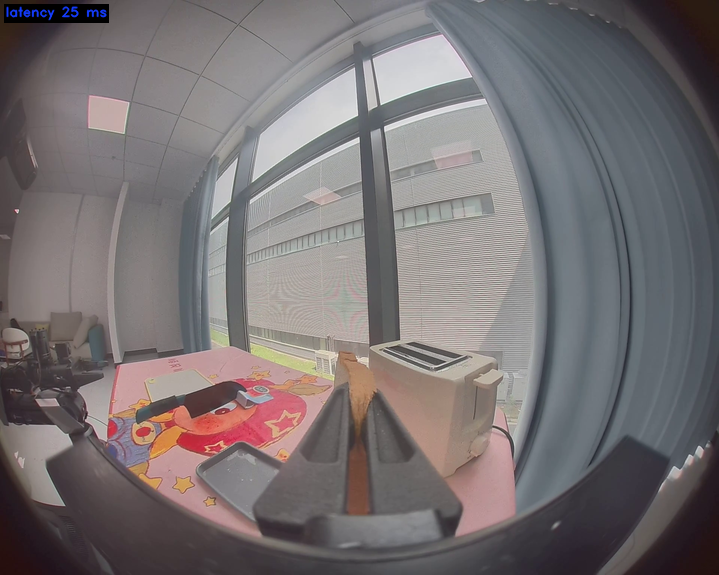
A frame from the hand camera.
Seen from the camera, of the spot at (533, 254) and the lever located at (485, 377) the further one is the spot at (533, 254).
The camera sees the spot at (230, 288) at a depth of 147.9 cm.
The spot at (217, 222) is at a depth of 193.9 cm.
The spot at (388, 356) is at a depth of 29.9 cm.
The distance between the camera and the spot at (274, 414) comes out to 36.2 cm.
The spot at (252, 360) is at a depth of 70.5 cm.
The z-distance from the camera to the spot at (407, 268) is 77.3 cm.
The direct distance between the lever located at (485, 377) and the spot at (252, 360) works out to 79.8 cm.
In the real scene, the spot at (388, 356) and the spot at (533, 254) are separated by 45.7 cm, point to point.
